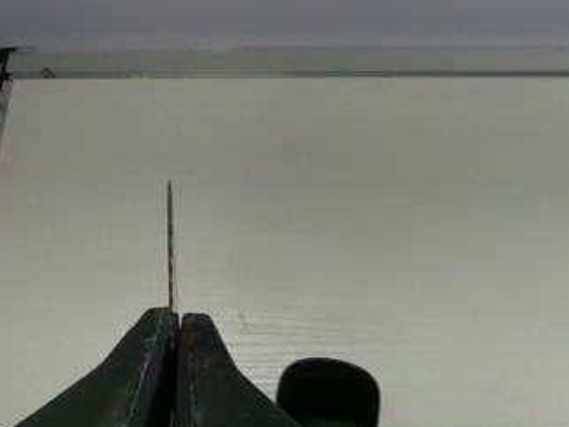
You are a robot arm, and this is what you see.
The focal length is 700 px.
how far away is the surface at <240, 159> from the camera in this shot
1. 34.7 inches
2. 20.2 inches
2.
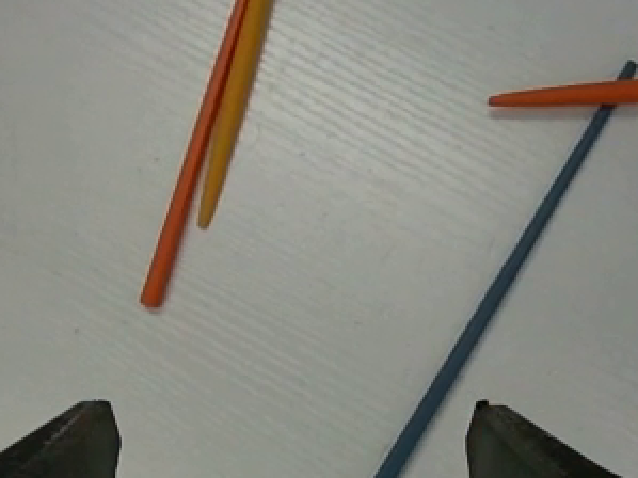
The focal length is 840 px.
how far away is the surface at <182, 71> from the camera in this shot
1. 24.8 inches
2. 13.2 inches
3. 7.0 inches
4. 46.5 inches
2.
